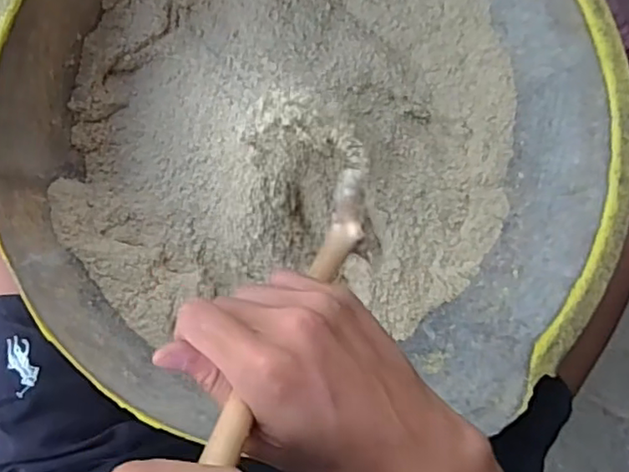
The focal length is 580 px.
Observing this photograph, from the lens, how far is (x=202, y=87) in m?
0.477

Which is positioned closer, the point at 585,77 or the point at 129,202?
the point at 585,77

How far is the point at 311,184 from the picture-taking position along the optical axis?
1.572ft

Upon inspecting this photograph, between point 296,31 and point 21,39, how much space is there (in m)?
0.226

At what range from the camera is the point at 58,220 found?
0.452m

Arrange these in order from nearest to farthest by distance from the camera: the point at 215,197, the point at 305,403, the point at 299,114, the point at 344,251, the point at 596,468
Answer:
the point at 305,403
the point at 344,251
the point at 299,114
the point at 215,197
the point at 596,468

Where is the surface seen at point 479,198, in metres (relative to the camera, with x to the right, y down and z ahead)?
(0.140, -0.034, 0.522)

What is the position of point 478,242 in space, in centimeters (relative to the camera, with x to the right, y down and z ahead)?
(13.6, 0.4, 51.7)

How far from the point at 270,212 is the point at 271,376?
0.254m

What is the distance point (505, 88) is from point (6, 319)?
44.2cm

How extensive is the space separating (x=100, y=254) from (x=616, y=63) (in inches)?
15.94

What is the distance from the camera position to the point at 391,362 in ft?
0.893

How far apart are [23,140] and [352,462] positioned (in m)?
0.330

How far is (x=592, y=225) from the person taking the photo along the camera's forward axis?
429 mm

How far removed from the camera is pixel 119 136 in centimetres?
49.9

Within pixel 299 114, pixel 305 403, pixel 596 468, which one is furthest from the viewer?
pixel 596 468

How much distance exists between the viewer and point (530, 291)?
451 mm

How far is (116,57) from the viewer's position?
0.475 meters

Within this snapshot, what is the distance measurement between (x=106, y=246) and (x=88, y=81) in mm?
141

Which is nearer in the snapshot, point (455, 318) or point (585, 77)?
point (585, 77)

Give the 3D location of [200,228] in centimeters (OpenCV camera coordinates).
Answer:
(-10.0, -0.7, 49.7)

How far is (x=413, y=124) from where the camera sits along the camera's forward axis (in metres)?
0.533

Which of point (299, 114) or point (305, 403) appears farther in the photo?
point (299, 114)
